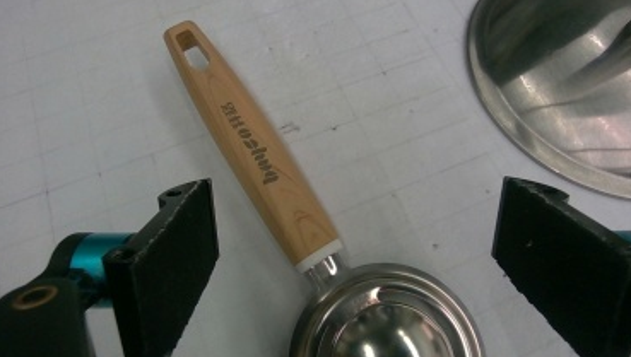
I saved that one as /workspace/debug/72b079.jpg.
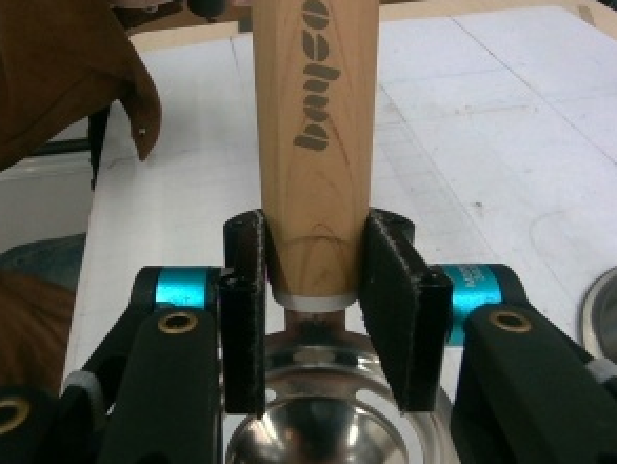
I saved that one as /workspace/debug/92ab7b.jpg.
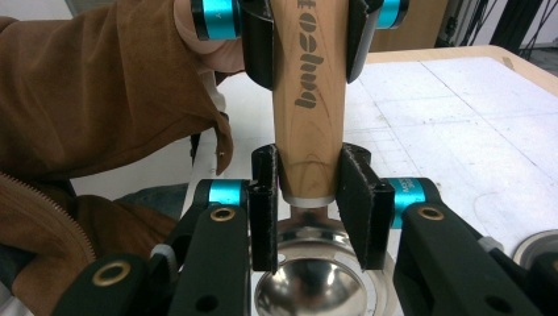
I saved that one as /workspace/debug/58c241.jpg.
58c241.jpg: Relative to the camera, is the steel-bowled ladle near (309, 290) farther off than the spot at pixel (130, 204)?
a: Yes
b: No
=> b: No
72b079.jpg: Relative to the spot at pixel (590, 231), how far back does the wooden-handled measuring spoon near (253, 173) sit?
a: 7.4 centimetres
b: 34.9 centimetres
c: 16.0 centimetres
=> a: 7.4 centimetres
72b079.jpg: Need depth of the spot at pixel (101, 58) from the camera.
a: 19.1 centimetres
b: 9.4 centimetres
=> a: 19.1 centimetres
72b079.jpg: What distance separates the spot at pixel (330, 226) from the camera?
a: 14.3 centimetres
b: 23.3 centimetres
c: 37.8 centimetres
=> a: 14.3 centimetres
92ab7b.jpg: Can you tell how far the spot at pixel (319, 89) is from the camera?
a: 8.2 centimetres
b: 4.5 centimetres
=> a: 8.2 centimetres
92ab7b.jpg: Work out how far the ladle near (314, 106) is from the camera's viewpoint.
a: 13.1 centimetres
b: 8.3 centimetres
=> b: 8.3 centimetres
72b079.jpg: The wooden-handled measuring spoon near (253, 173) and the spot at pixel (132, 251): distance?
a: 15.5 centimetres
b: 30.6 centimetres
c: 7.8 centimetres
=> c: 7.8 centimetres
